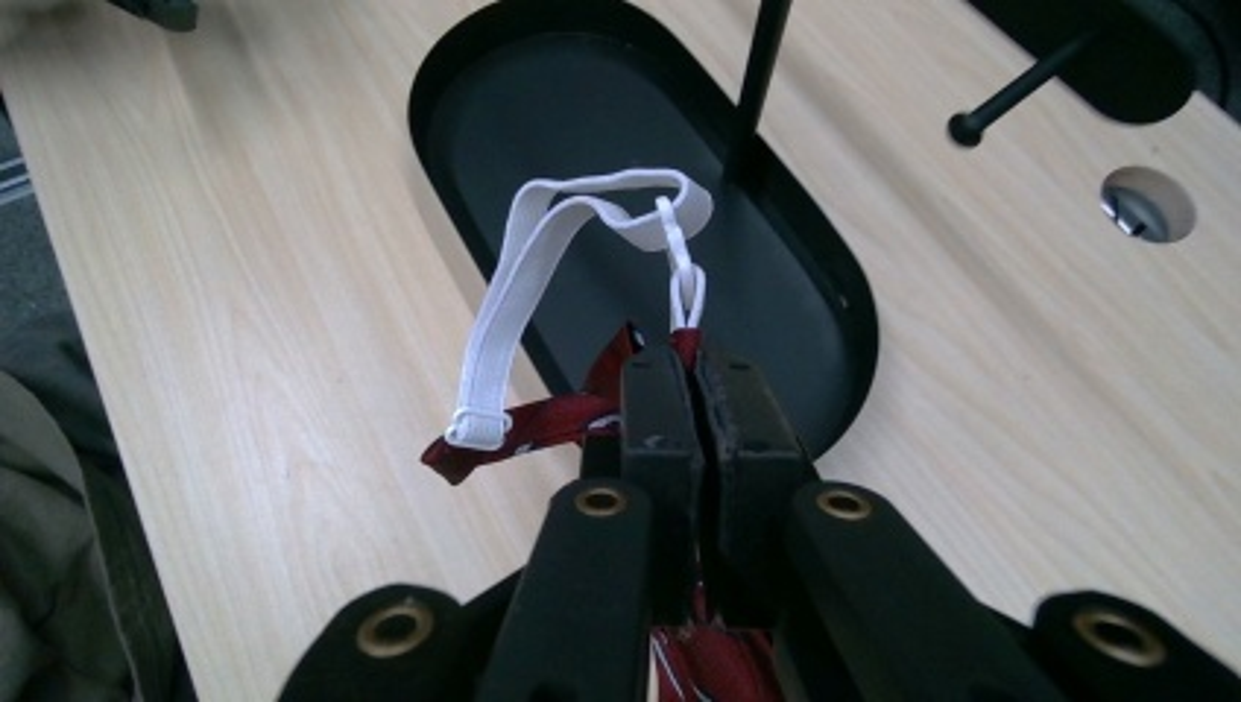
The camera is 11.5 in above the work surface.
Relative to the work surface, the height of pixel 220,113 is 0.0 in.
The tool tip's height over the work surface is 7.2 in.
